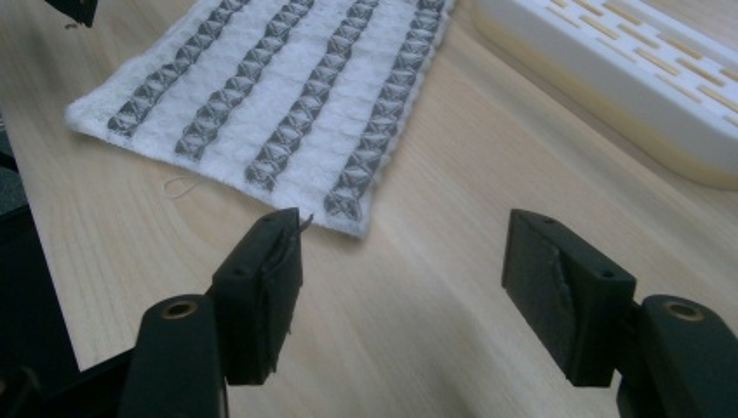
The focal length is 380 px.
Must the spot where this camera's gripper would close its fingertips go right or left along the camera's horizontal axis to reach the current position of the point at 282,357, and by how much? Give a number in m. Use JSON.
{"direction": "left", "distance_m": 0.036}

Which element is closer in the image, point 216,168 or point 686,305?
point 686,305

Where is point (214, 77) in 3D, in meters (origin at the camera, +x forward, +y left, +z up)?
(0.183, 0.074, 0.064)

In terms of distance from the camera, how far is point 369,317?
0.416 ft

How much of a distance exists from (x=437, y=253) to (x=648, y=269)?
7.5 centimetres

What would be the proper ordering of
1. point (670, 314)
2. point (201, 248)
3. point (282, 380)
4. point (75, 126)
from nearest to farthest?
point (670, 314) < point (282, 380) < point (201, 248) < point (75, 126)

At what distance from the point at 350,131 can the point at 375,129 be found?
1.1 centimetres

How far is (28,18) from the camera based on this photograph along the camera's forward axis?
0.683 feet

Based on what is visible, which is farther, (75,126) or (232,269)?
(75,126)

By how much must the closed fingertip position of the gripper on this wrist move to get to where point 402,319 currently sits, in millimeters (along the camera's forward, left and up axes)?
(14, -3, -30)

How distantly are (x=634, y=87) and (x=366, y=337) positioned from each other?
14.3 cm

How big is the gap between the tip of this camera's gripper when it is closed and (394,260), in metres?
0.027

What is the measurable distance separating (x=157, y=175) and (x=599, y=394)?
0.579ft

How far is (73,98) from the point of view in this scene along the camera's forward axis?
0.180m

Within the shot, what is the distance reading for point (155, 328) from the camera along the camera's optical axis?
0.194 ft

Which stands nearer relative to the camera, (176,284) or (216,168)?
(176,284)

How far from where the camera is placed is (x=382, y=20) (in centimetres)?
20.4

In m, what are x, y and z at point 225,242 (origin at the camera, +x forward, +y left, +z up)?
(0.141, 0.053, -0.013)

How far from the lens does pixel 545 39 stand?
0.174 metres

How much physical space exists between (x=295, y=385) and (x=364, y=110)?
11.6cm

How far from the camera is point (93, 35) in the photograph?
201 mm

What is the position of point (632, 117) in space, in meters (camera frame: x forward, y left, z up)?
(0.156, -0.110, 0.038)

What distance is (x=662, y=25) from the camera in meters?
0.181

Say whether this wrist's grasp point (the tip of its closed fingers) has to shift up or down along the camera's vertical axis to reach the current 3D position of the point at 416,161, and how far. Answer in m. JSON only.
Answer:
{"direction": "up", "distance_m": 0.026}

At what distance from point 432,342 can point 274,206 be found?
77mm

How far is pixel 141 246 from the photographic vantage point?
0.142 metres

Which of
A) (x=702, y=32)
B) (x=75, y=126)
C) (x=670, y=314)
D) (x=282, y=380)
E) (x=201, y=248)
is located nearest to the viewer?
(x=670, y=314)
